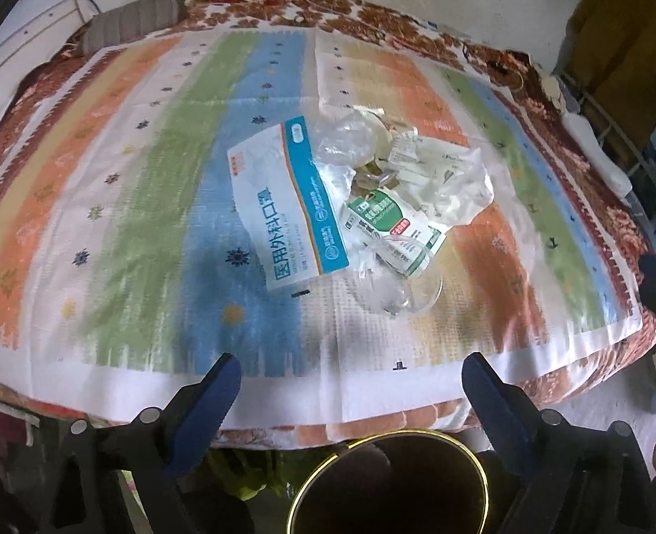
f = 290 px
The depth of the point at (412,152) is 31 centimeters.
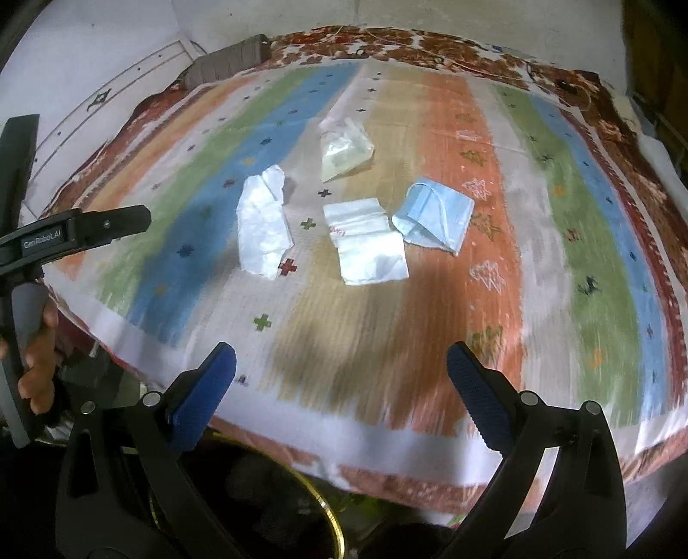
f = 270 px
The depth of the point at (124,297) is 26 centimeters.
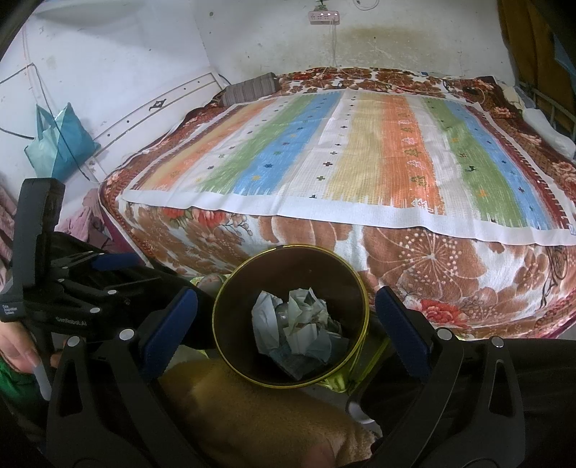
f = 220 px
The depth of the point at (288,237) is 40 centimeters.
